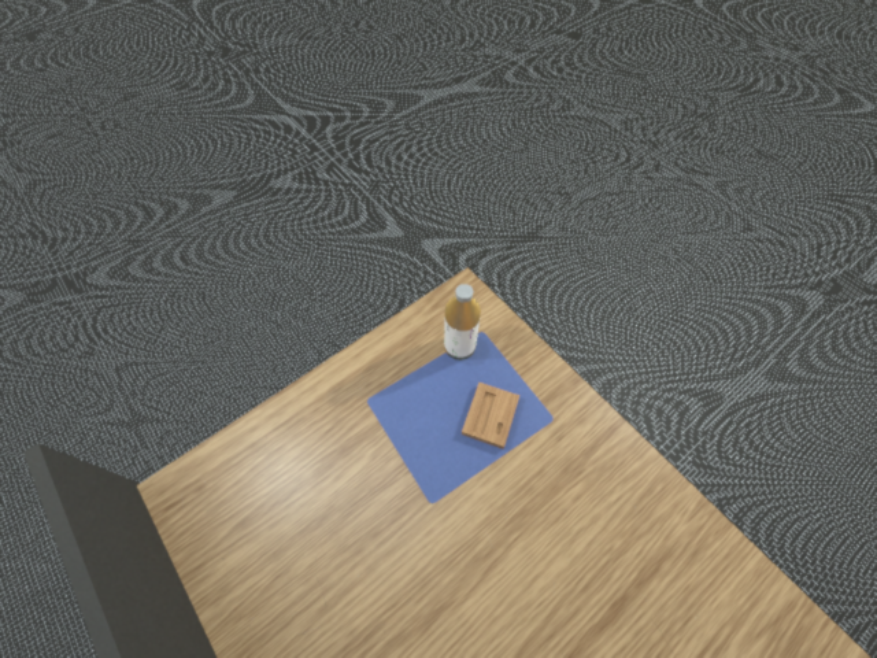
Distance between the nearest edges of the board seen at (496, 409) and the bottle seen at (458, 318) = 63 millimeters
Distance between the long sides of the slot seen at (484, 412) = 21 millimeters
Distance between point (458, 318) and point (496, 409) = 198 millimeters
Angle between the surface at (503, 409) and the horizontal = 0°
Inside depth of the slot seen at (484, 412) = 8 millimeters
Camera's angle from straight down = 30°
